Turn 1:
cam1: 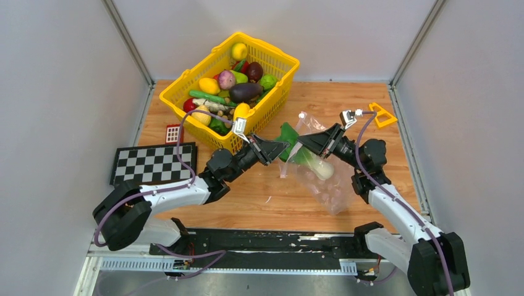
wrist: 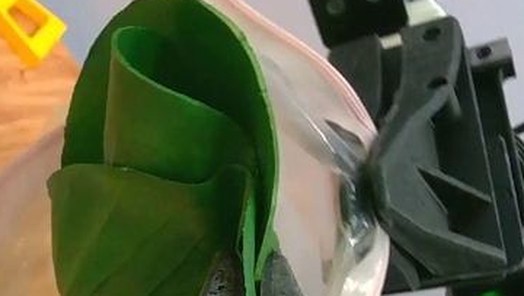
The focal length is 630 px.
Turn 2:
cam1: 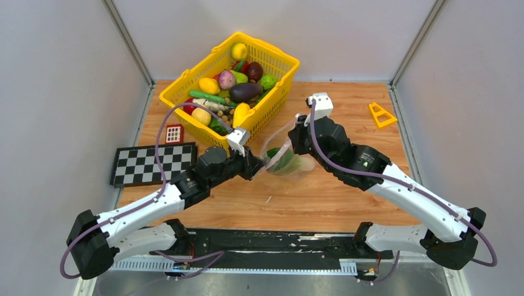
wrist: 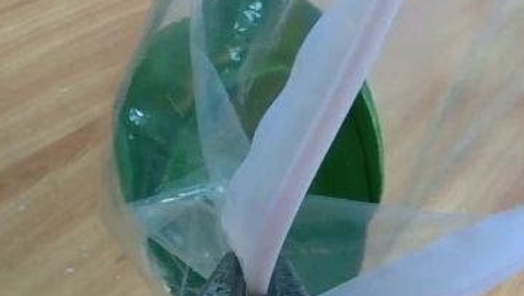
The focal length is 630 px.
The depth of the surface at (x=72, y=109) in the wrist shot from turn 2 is 35.6 centimetres.
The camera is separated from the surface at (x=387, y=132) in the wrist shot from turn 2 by 44.9 centimetres.
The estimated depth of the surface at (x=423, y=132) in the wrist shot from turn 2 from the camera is 46.4 centimetres.
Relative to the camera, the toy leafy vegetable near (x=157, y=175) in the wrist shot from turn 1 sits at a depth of 14.1 centimetres.
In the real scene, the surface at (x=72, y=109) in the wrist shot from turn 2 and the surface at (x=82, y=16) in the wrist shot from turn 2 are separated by 6.3 centimetres, point to point.
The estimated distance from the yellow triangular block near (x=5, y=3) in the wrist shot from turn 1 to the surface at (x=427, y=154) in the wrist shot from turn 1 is 54.2 centimetres.
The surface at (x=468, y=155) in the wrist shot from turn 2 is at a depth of 47.4 centimetres.
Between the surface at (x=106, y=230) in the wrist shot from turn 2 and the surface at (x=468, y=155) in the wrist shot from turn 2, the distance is 27.8 centimetres.
